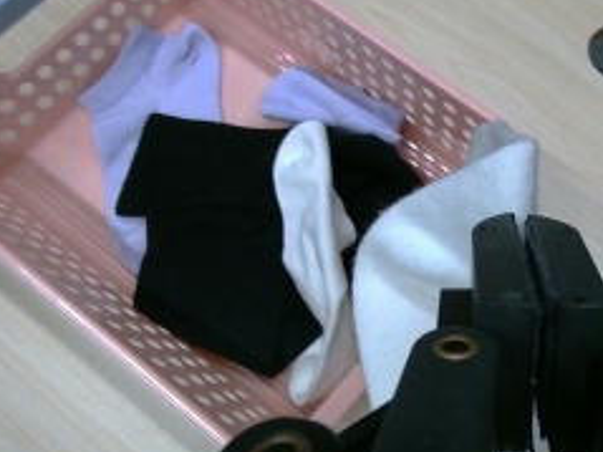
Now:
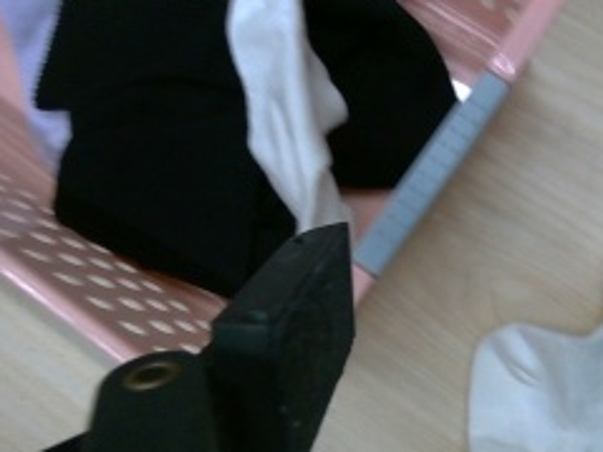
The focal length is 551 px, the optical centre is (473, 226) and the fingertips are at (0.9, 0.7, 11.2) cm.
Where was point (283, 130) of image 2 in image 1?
[313, 257]
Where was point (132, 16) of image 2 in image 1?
[195, 147]
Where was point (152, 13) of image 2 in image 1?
[212, 148]
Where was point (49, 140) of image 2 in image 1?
[125, 240]
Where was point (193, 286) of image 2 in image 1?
[230, 362]
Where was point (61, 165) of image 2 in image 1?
[141, 265]
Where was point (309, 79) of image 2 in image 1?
[333, 219]
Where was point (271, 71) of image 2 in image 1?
[305, 210]
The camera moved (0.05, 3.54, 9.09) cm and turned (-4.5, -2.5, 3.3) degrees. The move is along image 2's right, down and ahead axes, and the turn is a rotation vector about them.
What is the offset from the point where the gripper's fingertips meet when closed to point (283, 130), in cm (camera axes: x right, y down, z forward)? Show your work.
Match in image 1: (313, 257)
Lens distortion: small
Corrected for the turn = (313, 257) rotated by (4.5, 2.5, -3.3) degrees = (340, 222)
Shift in y = 222 − 130 = 92 px
Pixels from centre = 222 − 226 = -4 px
Depth = (focal length × move down − pixels from centre × move ahead) ÷ shift = (551 × 3.54 − (-4) × 9.09) ÷ 92 = (1950.54 − (-36.36)) ÷ 92 = 1986.9 ÷ 92 = 21.6 cm
Right of the camera = (x − centre x) × depth ÷ focal length = (283 − 473) × 21.6 ÷ 551 = -7.4 cm
Down from the camera = (y − centre y) × depth ÷ focal length = (130 − 226) × 21.6 ÷ 551 = -3.8 cm
Offset = (right, down, depth) − fingertips = (-7.4, -3.8, 21.6) − (0.9, 0.7, 11.2) = (-8.3, -4.5, 10.4) cm
Would the fingertips close on that exact spot? no
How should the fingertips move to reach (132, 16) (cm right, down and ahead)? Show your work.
Match in image 1: (195, 147)
Lens distortion: small
Corrected for the turn = (195, 147) rotated by (4.5, 2.5, -3.3) degrees = (216, 120)
Shift in y = 120 − 16 = 104 px
Pixels from centre = 120 − 226 = -106 px
Depth = (focal length × move down − pixels from centre × move ahead) ÷ shift = (551 × 3.54 − (-106) × 9.09) ÷ 104 = (1950.54 − (-963.54)) ÷ 104 = 2914.08 ÷ 104 = 28.0 cm
Right of the camera ≈ -17.5 cm
Down from the camera ≈ -10.8 cm
Offset = (right, down, depth) − fingertips = (-17.5, -10.8, 28.0) − (0.9, 0.7, 11.2) = (-18.4, -11.5, 16.8) cm
Would the fingertips close on that exact spot? no
